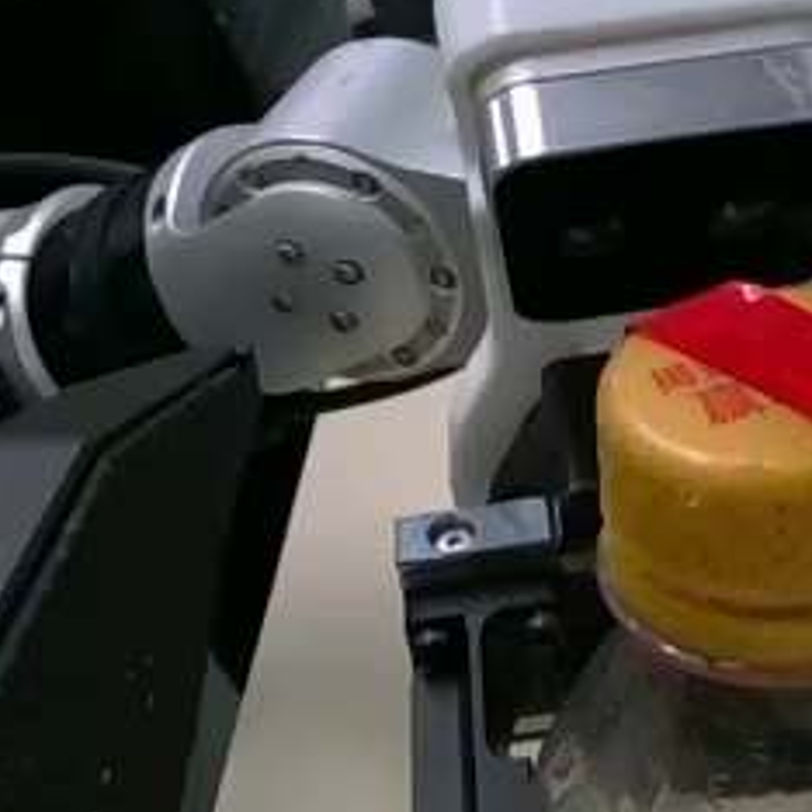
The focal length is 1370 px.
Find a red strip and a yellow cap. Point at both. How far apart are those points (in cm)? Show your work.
Red strip: pixel (799, 359), depth ≈ 9.9 cm
Yellow cap: pixel (772, 543), depth ≈ 9.3 cm
Gap across the image ≈ 1.2 cm
Depth gap = 9.9 - 9.3 = 0.6 cm
Distance = √(gap across the image² + depth gap²) = √(1.2² + 0.6²) = 1.3 cm
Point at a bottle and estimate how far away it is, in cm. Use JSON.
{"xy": [799, 692], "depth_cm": 10.1}
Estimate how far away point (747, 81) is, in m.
0.140
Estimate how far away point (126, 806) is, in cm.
7.4
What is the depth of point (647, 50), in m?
0.142
